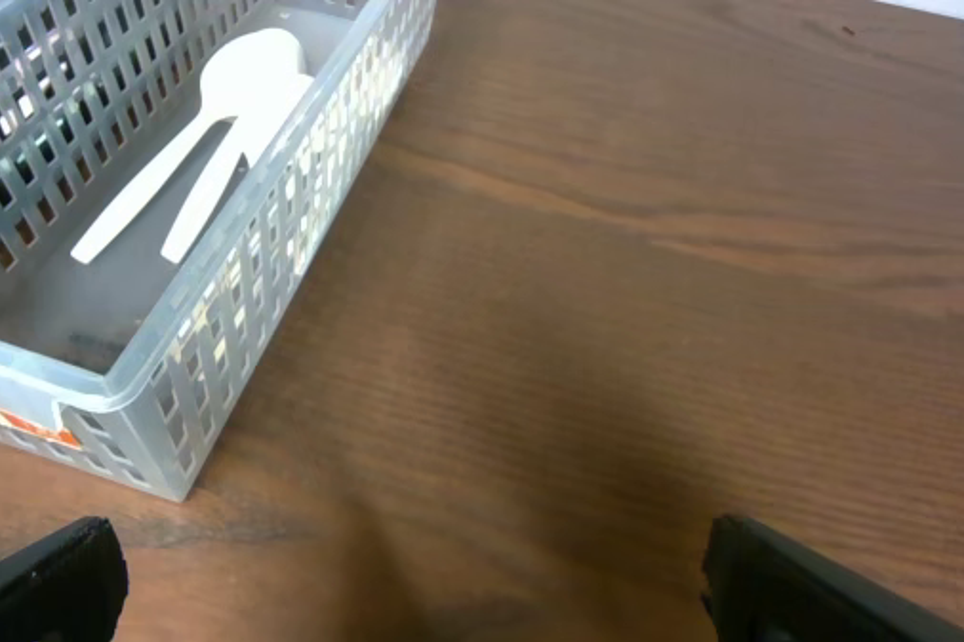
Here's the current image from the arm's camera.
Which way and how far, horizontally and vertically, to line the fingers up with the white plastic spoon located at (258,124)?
7.3 centimetres left, 4.1 centimetres up
